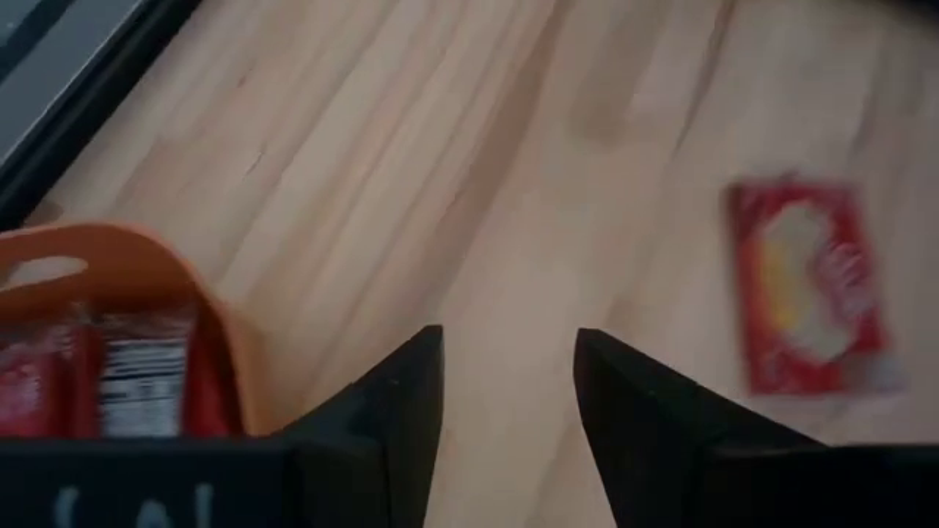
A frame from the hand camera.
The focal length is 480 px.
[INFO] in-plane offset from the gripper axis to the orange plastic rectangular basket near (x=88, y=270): left by 206 mm and down by 27 mm
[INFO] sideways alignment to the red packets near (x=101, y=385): left by 196 mm
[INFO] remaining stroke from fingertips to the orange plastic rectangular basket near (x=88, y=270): 127 mm
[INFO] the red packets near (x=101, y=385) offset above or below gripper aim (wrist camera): down by 79 mm
